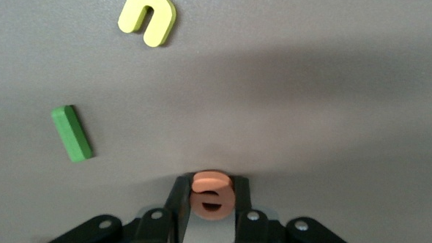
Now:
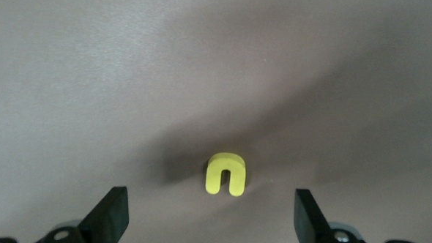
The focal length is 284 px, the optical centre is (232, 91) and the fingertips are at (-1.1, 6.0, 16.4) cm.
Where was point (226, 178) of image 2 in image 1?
[145, 20]
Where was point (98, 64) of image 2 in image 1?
out of view
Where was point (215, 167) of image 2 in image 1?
out of view
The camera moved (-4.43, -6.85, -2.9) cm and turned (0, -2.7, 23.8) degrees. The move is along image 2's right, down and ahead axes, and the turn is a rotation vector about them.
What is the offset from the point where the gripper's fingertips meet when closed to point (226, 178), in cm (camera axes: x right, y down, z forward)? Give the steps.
Same point in image 1: (145, 20)
Lens distortion: small
With the camera's turn undone = (145, 20) rotated by (0, 2.7, -23.8) degrees = (138, 59)
Shift in y = 59 - 178 = -119 px
Pixels from centre = 59 - 91 = -32 px
Depth = (focal length * move down - pixels from centre * move ahead) / shift = (284 * (-6.85) - (-32) * (-2.9)) / (-119) = (-1945.4 - 92.8) / (-119) = -2038.2 / (-119) = 17.1 cm
Right of the camera = (x - centre x) * depth / focal length = (226 - 232) * 17.1 / 284 = -0.4 cm
Down from the camera = (y - centre y) * depth / focal length = (178 - 91) * 17.1 / 284 = 5.2 cm
From the fingertips = (right, down, depth) - fingertips = (-0.4, 5.2, 17.1) - (-1.1, 6.0, 16.4) = (0.7, -0.8, 0.7) cm
Between the fingers? maybe
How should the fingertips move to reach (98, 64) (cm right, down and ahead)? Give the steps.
Same point in image 1: out of view, so can't triangulate
Estimated depth ~ 16.1 cm
Right of the camera = (x - centre x) * depth / focal length = (98 - 232) * 16.1 / 284 = -7.6 cm
Down from the camera = (y - centre y) * depth / focal length = (64 - 91) * 16.1 / 284 = -1.5 cm
From the fingertips = (right, down, depth) - fingertips = (-7.6, -1.5, 16.1) - (-1.1, 6.0, 16.4) = (-6.5, -7.5, -0.3) cm
Between the fingers? no
